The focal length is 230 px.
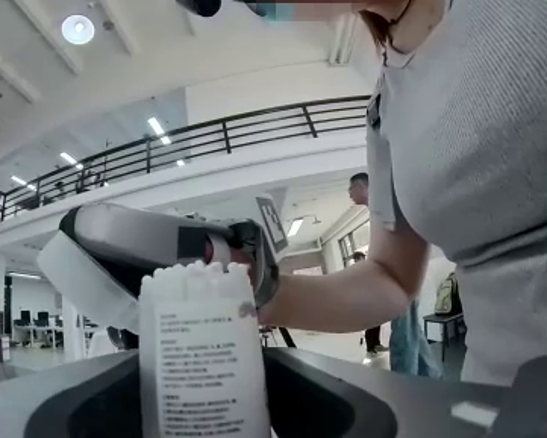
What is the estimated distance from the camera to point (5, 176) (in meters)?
4.194

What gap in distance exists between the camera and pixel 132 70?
3659 millimetres

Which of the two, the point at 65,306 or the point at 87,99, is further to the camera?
the point at 87,99

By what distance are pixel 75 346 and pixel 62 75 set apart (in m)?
5.610

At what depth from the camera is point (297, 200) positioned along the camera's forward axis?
13.916 feet

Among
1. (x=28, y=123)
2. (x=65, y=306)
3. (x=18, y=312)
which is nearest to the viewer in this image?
(x=65, y=306)

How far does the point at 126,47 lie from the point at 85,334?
5502mm

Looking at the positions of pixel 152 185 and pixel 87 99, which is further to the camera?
pixel 87 99

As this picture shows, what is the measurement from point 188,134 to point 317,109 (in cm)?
208.0

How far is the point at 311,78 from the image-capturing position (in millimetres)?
3901

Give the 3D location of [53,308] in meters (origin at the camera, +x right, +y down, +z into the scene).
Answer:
(-6.442, 2.693, 4.512)

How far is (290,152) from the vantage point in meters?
3.033

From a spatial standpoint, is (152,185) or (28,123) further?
(28,123)

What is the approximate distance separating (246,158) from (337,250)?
5085 millimetres

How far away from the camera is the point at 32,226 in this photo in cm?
250.3

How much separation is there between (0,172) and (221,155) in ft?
25.131

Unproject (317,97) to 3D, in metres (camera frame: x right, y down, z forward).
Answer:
(0.799, -2.011, 3.758)

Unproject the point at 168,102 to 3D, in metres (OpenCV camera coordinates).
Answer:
(-2.517, -3.089, 5.181)

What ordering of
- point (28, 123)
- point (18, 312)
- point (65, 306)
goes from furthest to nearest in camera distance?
1. point (18, 312)
2. point (28, 123)
3. point (65, 306)

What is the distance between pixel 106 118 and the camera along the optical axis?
188.11 inches

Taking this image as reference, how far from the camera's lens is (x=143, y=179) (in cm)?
274.7

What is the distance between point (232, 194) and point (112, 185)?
1724mm

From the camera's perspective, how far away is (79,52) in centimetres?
310.9
